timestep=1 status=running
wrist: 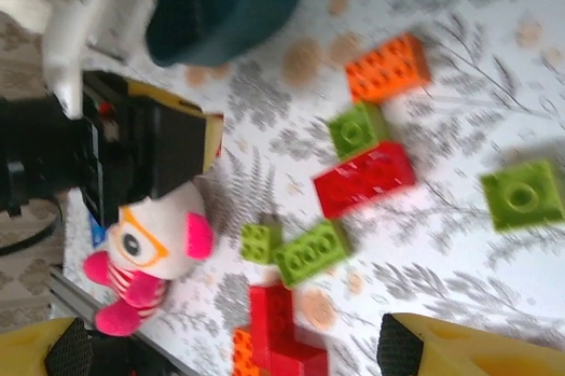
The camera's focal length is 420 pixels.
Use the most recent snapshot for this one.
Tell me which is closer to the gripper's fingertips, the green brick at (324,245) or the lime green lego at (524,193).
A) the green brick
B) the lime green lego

B)

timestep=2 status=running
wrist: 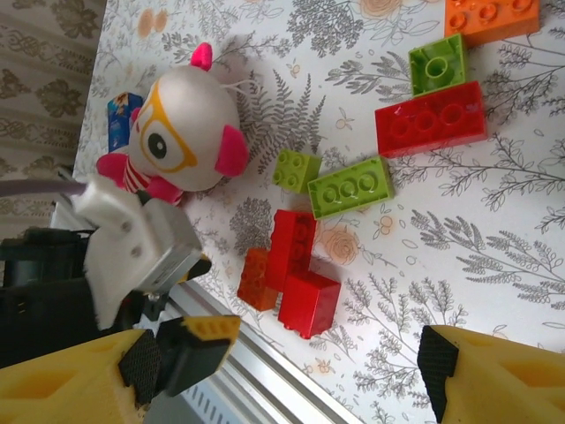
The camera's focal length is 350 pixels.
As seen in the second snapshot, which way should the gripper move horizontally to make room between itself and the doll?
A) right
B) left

A)

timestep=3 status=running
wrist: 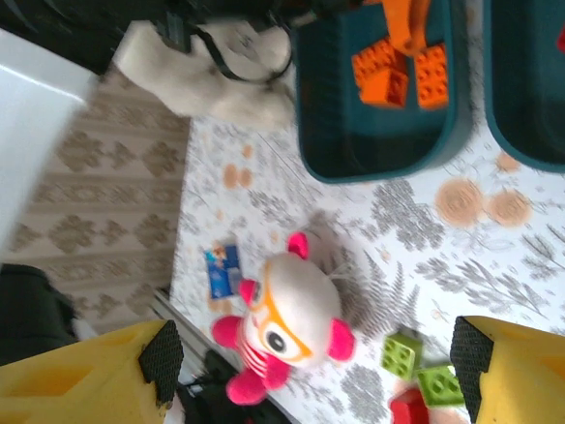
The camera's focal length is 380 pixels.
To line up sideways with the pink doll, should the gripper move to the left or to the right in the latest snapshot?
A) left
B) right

A)

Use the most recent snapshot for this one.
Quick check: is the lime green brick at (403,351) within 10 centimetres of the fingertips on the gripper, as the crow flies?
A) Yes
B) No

B)

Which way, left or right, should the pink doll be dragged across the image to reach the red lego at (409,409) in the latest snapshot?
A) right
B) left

A)

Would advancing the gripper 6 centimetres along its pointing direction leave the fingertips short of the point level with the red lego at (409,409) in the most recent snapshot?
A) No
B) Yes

B)

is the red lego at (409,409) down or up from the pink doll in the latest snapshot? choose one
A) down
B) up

A)

